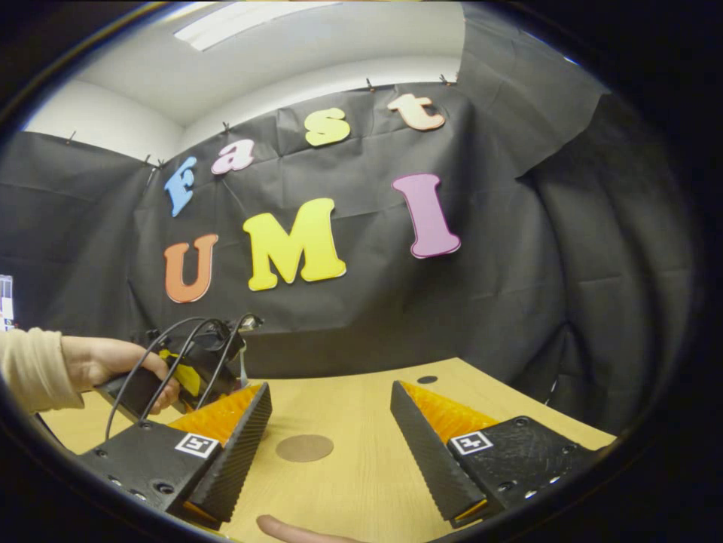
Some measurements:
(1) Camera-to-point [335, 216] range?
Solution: 81.1cm.
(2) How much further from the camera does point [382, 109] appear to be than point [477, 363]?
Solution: 23.4cm.
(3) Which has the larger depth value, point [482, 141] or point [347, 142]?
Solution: Point [347, 142].
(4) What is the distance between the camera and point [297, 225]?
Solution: 82.8cm.
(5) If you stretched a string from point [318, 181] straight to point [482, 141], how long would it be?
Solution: 68.2cm.
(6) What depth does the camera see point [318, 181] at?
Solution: 86.9cm.
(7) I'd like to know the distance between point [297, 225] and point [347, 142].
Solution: 47.5cm.
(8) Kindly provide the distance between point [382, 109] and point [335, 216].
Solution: 67.8cm.
